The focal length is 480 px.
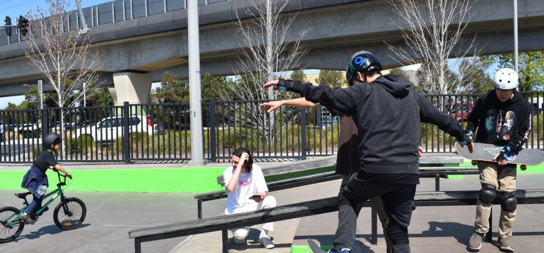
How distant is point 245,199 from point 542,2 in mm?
16305

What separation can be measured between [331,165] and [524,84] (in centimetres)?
3063

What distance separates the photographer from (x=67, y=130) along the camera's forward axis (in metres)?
12.4

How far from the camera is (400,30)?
19878 mm

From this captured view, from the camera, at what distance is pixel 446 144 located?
11.7 m

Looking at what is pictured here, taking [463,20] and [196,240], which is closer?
[196,240]

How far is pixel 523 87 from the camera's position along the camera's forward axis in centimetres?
3349

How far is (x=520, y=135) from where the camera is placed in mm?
4675

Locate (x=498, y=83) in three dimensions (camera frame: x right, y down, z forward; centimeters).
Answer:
(223, -43, 468)

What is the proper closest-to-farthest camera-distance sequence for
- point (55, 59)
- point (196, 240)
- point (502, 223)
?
1. point (502, 223)
2. point (196, 240)
3. point (55, 59)

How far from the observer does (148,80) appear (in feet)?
107

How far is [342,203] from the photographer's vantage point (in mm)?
3637

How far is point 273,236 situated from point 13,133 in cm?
882

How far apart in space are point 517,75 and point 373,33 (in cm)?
1586

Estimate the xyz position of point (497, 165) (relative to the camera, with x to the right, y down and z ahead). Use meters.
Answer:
(2.28, 0.40, 4.80)

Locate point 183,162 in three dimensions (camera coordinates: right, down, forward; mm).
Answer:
(-2124, 854, 11462)

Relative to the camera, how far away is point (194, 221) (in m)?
4.54

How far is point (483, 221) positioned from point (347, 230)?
191 cm

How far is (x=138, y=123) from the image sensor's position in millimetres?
11298

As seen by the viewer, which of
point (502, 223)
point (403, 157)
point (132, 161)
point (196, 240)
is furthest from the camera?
point (132, 161)

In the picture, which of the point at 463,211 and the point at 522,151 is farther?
the point at 463,211

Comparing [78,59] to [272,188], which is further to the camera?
[78,59]

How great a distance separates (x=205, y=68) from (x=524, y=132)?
27117mm
